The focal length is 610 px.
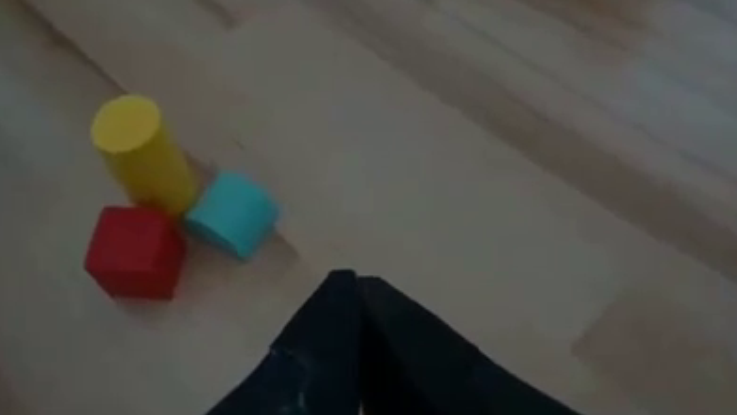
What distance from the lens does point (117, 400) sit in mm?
241

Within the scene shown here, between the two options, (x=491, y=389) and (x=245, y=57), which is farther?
(x=245, y=57)

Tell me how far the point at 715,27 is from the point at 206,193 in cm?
28.2

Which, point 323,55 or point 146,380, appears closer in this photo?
point 146,380

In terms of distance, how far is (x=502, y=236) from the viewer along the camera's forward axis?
279 mm

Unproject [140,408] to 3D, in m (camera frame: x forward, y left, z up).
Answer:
(0.239, 0.092, -0.081)

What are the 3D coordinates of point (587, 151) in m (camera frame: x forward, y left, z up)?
(0.302, -0.103, 0.027)

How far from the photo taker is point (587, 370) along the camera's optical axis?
0.25 m

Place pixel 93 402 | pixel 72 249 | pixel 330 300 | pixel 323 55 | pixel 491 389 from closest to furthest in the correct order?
pixel 491 389, pixel 330 300, pixel 93 402, pixel 72 249, pixel 323 55

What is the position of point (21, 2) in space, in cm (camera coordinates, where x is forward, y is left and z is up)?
(37.1, 22.5, 13.3)

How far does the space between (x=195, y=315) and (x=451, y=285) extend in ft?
0.36

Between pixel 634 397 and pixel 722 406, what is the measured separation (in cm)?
3.1

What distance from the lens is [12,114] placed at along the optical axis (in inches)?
12.63

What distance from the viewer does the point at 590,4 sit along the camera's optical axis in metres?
0.35

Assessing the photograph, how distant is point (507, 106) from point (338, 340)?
10.22 inches

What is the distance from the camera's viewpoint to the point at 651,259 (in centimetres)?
27.3

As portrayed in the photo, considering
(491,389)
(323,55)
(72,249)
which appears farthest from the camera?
(323,55)

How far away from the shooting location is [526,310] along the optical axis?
0.856 feet

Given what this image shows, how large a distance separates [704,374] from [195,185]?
223 mm

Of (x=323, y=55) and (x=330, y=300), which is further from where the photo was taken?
(x=323, y=55)

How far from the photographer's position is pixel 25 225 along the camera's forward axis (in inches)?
11.16

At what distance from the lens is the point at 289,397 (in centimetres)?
6.3
